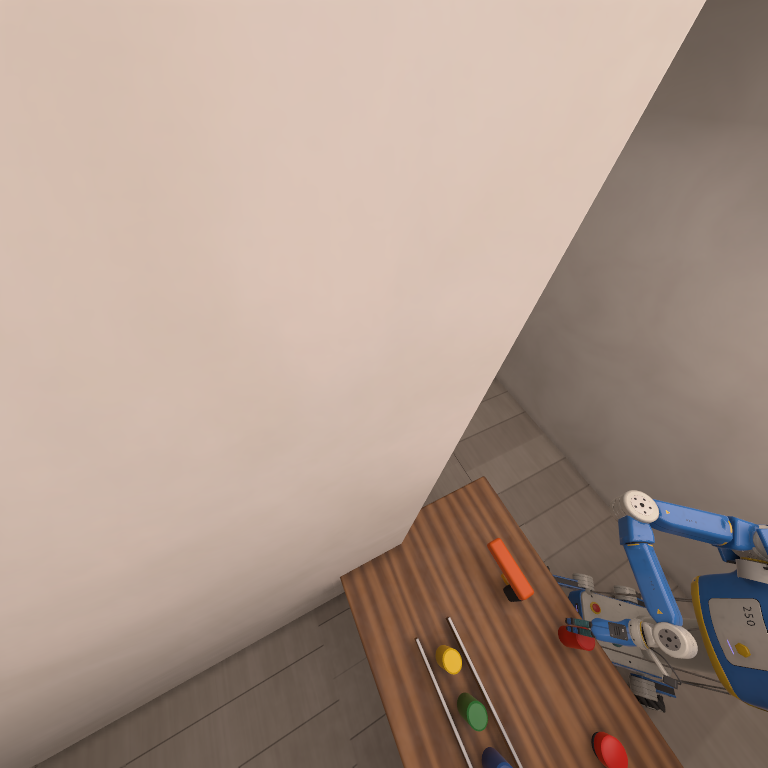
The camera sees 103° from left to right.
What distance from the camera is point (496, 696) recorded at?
90.1 cm

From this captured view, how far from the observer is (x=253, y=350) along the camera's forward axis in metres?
0.157

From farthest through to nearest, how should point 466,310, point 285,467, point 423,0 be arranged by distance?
point 285,467
point 466,310
point 423,0

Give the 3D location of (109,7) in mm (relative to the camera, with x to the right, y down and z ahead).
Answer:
(-62, -85, 68)

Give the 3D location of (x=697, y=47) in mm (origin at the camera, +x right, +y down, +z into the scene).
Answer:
(1118, -1200, 1077)

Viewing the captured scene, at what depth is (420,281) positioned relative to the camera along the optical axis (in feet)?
0.568

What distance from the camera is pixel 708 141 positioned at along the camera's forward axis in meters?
1.124

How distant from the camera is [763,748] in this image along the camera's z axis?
1.403 meters

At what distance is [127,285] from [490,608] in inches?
51.28

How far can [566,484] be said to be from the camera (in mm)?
2115

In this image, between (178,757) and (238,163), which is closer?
(238,163)

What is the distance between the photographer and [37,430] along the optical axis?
0.137 m

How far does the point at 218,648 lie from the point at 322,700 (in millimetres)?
737

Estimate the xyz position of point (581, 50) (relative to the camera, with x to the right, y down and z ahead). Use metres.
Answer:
(0.078, -0.131, 0.119)

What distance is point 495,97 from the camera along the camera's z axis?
11.8cm

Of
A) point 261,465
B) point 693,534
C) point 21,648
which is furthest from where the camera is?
point 693,534

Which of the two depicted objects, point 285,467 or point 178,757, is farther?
point 178,757

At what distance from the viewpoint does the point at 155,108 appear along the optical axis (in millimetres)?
82

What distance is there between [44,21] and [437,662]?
51.20 inches

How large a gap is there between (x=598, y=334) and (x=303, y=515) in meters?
1.939

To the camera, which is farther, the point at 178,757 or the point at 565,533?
the point at 565,533

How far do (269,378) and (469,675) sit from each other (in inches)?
47.80

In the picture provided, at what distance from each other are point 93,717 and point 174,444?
58.52 inches
